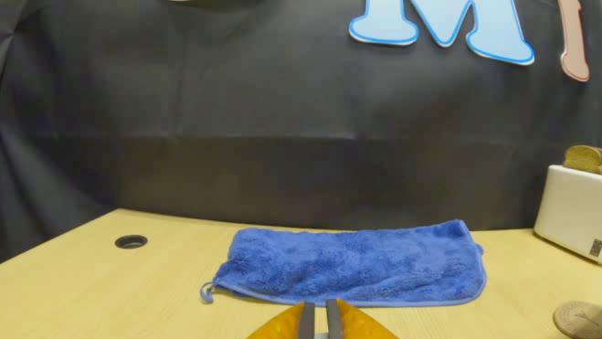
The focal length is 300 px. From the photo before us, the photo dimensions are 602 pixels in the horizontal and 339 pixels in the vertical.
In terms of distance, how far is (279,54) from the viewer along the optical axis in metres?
0.500

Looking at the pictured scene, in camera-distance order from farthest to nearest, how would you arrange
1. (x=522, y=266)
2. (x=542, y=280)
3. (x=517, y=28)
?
(x=517, y=28) > (x=522, y=266) > (x=542, y=280)

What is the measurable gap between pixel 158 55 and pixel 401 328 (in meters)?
0.649

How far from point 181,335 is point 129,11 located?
2.226 ft

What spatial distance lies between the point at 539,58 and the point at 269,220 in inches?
28.17

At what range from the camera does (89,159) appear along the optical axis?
570 millimetres

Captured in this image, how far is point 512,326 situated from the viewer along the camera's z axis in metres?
0.219

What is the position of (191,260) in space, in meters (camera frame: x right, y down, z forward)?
(-0.166, 0.153, 0.403)

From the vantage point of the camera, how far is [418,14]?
18.25 inches

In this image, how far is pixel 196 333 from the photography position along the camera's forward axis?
238 millimetres

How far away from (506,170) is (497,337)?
0.424 m

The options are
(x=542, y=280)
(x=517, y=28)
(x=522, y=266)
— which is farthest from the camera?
(x=517, y=28)

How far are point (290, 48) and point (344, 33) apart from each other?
0.105m

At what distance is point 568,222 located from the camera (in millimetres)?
383

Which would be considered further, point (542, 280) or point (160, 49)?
point (160, 49)

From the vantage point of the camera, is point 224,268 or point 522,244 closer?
point 224,268

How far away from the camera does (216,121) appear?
53.4 cm

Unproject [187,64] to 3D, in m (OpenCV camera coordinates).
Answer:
(-0.222, -0.230, 0.512)

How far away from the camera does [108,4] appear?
18.59 inches

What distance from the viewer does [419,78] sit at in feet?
1.595

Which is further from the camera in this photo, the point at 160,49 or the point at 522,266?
the point at 160,49

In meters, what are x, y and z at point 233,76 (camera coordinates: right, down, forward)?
(-0.127, -0.195, 0.514)

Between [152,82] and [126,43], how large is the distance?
132 millimetres
